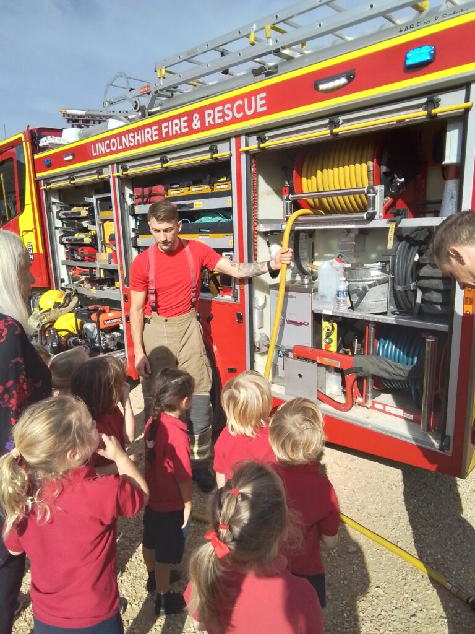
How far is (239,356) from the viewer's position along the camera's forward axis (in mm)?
3557

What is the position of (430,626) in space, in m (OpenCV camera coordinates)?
(0.90, 1.43, 2.11)

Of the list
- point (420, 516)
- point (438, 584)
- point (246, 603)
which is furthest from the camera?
point (420, 516)

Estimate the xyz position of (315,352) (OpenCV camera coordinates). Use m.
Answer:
(0.55, 0.25, 3.25)

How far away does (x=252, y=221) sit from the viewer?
10.9 feet

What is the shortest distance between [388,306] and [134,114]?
3.06 metres

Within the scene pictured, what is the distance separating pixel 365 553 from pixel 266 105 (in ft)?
9.08

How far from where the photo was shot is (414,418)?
2.85 metres

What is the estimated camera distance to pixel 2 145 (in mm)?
5816

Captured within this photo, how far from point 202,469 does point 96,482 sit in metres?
2.02

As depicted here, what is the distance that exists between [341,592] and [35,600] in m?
1.51

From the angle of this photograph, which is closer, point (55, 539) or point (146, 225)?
point (55, 539)

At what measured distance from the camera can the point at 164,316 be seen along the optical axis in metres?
3.30

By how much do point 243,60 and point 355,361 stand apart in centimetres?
227

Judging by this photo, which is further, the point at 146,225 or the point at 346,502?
the point at 146,225

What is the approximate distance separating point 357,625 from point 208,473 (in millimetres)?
1517

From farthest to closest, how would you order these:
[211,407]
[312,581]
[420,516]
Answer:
[211,407] > [420,516] > [312,581]

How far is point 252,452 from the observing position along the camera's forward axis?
2.05m

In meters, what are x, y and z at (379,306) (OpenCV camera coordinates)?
(0.92, -0.07, 2.94)

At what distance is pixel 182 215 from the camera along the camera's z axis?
163 inches

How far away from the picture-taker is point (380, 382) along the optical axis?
3176 mm

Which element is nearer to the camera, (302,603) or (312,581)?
(302,603)

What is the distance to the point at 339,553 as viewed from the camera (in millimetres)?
2572
